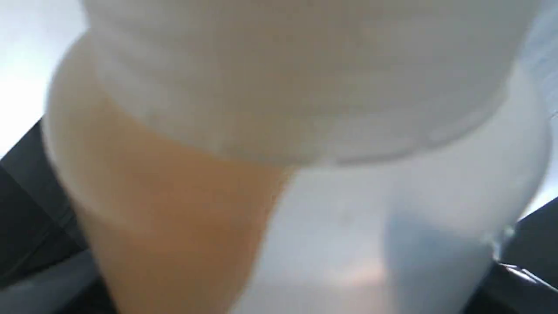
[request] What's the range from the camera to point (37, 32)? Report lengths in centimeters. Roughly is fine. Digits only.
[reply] 28
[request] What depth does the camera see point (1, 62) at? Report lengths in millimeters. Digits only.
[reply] 264
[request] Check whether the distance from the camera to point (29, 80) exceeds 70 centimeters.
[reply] No.
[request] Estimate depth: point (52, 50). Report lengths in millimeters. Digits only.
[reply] 300
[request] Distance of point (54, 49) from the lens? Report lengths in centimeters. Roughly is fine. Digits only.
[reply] 30
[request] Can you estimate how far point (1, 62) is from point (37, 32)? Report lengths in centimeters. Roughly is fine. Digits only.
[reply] 3
